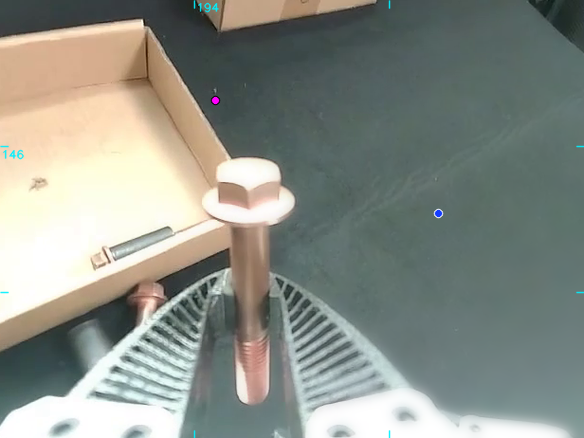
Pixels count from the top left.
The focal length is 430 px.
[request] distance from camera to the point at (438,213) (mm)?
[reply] 329
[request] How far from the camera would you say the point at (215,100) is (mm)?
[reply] 318
